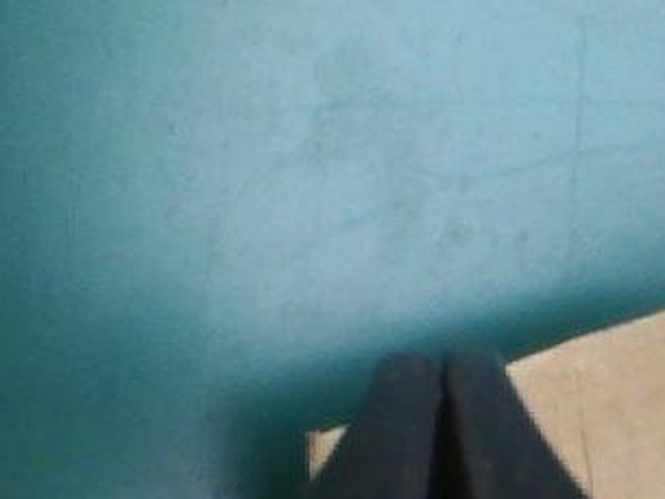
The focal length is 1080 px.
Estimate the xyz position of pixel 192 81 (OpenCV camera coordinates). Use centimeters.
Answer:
(-3.1, -3.8, 24.4)

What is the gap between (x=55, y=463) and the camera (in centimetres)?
23.7

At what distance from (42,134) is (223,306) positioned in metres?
0.054

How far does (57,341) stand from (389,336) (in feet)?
0.239

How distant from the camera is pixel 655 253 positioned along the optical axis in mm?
275

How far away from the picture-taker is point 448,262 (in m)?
0.260

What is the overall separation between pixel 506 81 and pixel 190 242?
0.087 meters

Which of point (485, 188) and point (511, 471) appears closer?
point (511, 471)

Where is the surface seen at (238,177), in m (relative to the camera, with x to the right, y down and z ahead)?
(-0.021, -0.016, 0.246)

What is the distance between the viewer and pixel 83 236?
0.239m

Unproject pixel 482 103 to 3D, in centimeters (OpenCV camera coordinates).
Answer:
(3.7, -3.6, 26.3)

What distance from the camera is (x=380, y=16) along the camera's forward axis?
25.6 centimetres

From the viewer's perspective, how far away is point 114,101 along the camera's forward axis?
0.240 metres

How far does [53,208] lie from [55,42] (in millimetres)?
36

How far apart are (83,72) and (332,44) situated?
0.184 feet

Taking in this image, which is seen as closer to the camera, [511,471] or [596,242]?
[511,471]

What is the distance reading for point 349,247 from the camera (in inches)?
9.97

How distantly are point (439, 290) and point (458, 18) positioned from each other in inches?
2.66

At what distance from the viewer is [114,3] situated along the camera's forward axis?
24.0cm

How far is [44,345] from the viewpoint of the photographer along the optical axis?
0.237m
